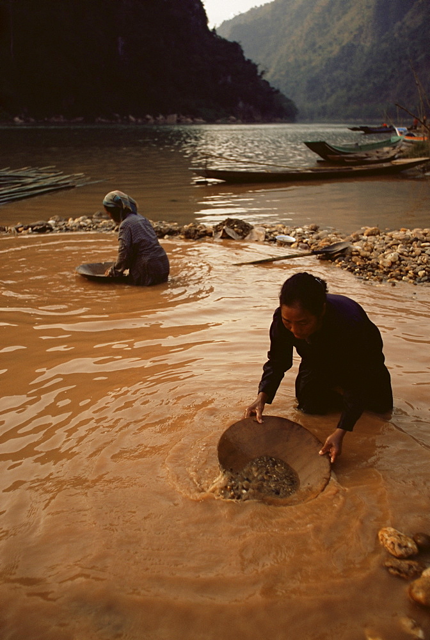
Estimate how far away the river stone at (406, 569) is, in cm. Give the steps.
Edge pixels: (383, 563), (423, 569)
Physical size ~ 14.5 cm
Size in the image = sqrt((423 - 383)**2 + (569 - 563)**2) = 40 px
Focal length ~ 480 px
Distance = focal length * physical size / size in the image = 480 * 14.5 / 40 = 174.0 cm
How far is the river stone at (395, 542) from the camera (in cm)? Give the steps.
Edge pixels: (378, 532), (417, 553)
Physical size ~ 16.7 cm
Size in the image = sqrt((417 - 378)**2 + (553 - 532)**2) = 44 px
Distance = focal length * physical size / size in the image = 480 * 16.7 / 44 = 182.2 cm
